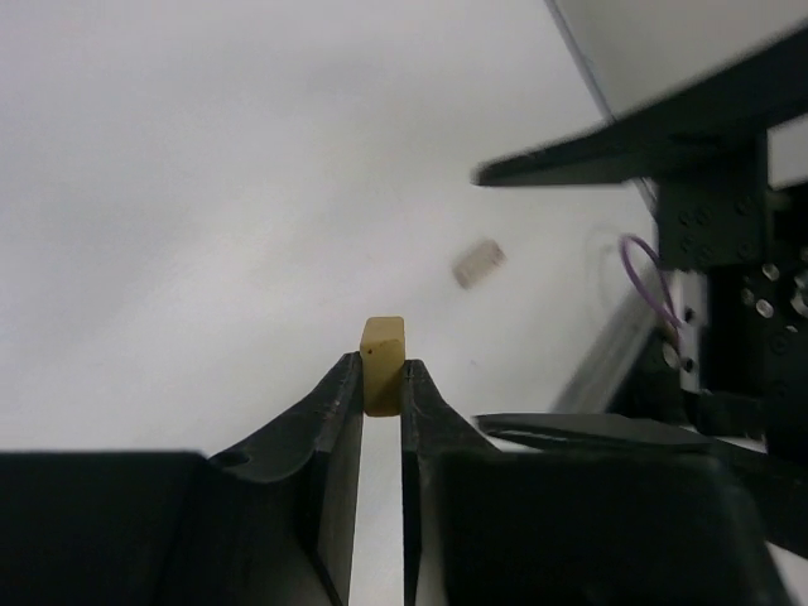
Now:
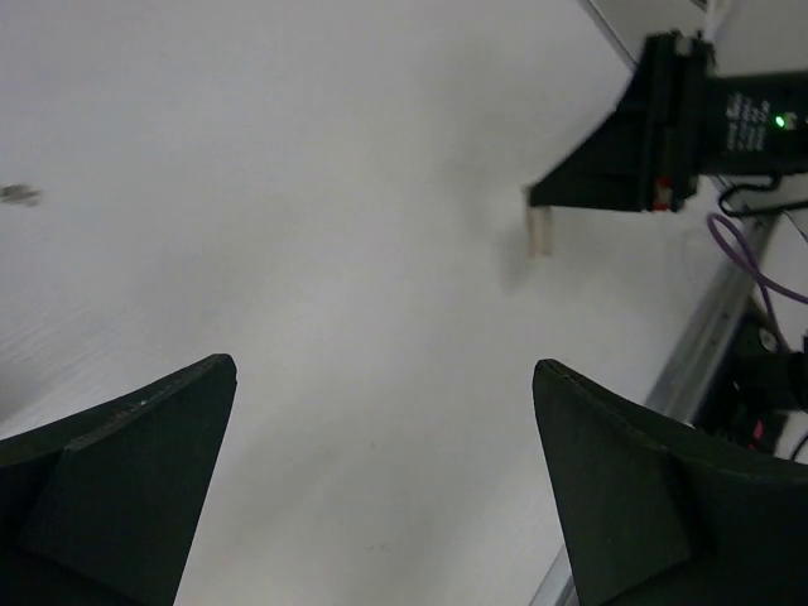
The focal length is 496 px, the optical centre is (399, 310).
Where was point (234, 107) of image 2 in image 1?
[90, 24]
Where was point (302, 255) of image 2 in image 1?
[170, 222]
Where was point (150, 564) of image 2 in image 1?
on the gripper
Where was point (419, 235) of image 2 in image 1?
[318, 210]
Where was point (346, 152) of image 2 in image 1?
[238, 102]
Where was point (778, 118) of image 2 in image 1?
moved
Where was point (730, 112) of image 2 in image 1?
moved
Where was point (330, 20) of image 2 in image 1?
out of view
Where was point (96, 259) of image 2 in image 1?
out of view
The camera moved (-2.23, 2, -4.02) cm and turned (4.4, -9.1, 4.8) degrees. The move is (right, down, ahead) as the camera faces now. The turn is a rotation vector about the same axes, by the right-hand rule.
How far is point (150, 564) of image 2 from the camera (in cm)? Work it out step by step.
Match in image 1: it moves with the camera, so can't triangulate
Depth by eye ≈ 10.2 cm
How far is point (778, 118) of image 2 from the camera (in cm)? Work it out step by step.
Match in image 1: it moved, so can't triangulate
Depth by eye ≈ 25.8 cm
